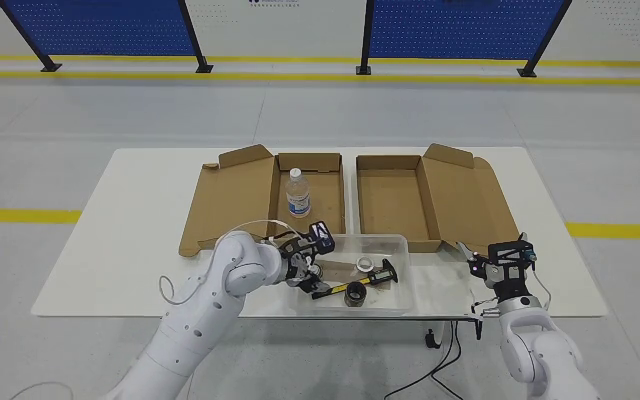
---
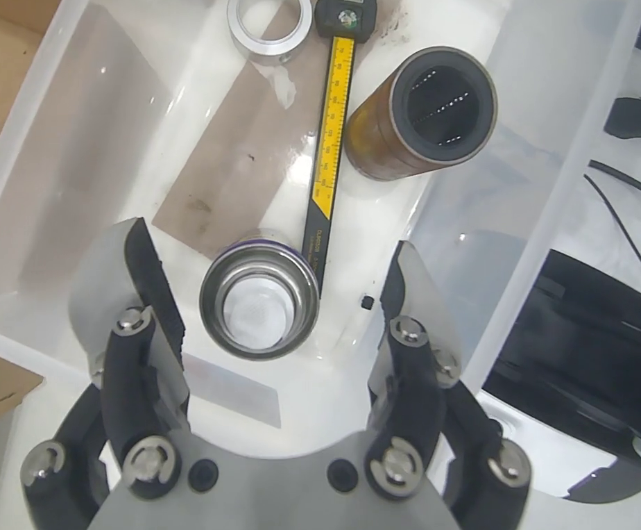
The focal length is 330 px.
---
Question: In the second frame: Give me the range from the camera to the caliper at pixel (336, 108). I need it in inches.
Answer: roughly 7.7 in

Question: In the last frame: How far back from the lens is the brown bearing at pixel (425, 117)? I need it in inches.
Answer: roughly 7.0 in

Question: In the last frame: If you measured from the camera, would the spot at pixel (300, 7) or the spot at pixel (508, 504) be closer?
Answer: the spot at pixel (508, 504)

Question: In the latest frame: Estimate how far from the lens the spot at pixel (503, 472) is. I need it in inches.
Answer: roughly 3.0 in

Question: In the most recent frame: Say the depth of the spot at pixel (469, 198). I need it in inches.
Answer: roughly 7.3 in

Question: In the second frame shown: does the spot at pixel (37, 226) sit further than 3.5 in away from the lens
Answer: yes

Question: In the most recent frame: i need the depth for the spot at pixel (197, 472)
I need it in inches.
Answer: roughly 2.4 in

